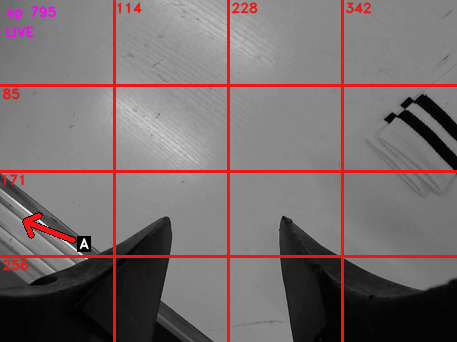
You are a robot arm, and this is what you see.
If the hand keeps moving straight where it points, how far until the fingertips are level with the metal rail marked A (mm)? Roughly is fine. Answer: Approx. 131 millimeters.
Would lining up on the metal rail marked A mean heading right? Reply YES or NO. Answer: NO.
